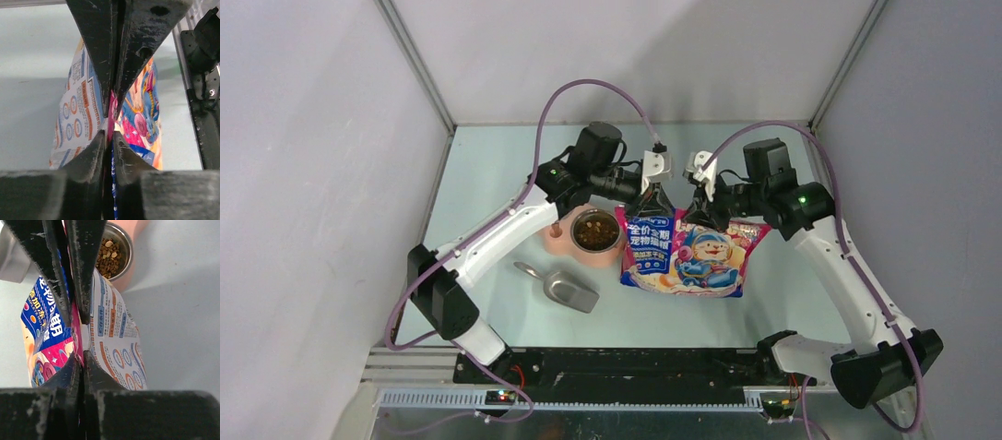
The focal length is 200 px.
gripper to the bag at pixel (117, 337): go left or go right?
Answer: right
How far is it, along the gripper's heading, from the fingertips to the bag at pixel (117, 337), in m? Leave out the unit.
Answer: 0.065
